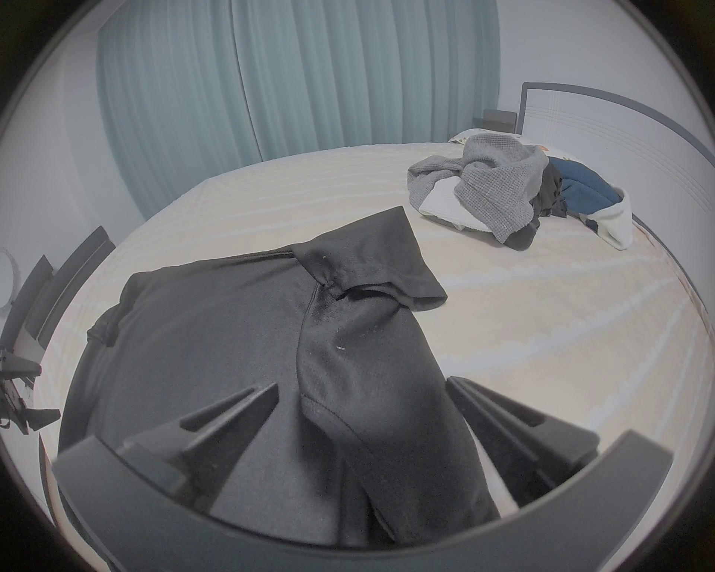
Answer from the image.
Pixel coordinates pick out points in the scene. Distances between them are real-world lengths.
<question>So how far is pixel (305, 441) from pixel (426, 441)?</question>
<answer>About 6.6 cm</answer>
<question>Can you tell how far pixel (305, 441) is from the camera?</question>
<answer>About 8.7 cm</answer>
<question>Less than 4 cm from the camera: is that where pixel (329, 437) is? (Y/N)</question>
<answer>N</answer>
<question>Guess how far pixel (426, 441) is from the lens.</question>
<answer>About 8.2 cm</answer>
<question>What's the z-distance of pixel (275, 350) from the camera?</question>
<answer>About 13.1 cm</answer>
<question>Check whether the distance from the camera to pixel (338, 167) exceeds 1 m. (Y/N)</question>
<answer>N</answer>
